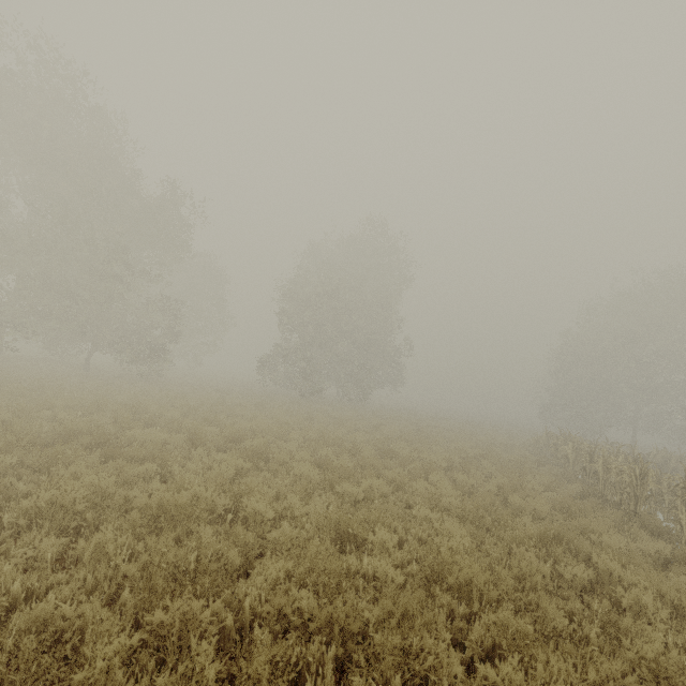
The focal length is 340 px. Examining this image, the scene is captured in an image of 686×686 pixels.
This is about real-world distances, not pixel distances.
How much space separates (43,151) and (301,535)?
27302mm

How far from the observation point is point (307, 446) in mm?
11609

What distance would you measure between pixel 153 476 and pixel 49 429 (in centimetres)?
355

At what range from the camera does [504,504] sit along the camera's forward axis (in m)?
9.34

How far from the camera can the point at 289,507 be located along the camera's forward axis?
6.66m

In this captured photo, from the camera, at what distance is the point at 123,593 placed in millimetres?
3494

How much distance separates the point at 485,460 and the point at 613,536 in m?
6.56

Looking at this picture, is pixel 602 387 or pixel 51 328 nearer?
pixel 51 328

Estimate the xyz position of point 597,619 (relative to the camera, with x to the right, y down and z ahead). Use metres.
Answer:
(3.38, 3.66, 4.55)

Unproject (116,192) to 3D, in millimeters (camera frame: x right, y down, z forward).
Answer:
(-14427, -9584, 21828)

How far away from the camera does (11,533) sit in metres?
4.62

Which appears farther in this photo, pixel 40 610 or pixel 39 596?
pixel 39 596

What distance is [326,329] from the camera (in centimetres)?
2844

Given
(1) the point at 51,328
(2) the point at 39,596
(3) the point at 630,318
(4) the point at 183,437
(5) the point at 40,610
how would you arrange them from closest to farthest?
(5) the point at 40,610, (2) the point at 39,596, (4) the point at 183,437, (1) the point at 51,328, (3) the point at 630,318

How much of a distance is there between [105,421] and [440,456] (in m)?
11.6

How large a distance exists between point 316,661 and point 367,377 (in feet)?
95.2

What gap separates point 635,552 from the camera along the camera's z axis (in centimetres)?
684

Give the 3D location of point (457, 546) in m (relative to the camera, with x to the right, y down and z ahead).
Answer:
(1.84, 3.27, 5.52)

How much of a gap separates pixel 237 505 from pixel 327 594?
2645 millimetres

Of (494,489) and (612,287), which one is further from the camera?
(612,287)

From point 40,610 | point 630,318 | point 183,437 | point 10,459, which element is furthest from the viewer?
point 630,318

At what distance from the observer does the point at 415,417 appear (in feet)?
94.0

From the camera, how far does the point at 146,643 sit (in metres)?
3.11
